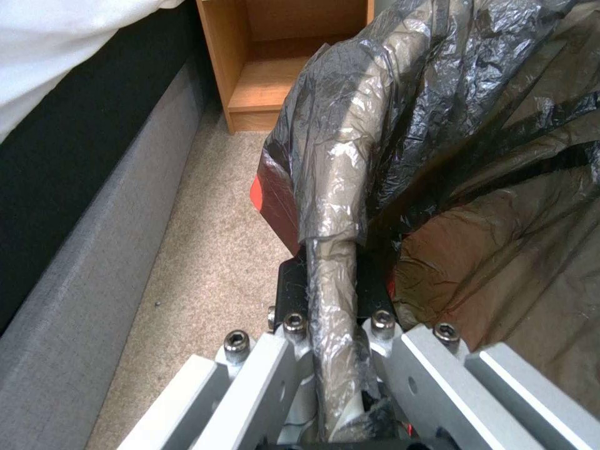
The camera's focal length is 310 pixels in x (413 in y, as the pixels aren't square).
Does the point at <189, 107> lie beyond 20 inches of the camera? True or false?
True.

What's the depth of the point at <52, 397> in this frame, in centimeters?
41.1

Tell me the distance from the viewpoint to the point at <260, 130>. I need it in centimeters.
83.5

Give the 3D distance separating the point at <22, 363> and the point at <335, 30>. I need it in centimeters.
93.3

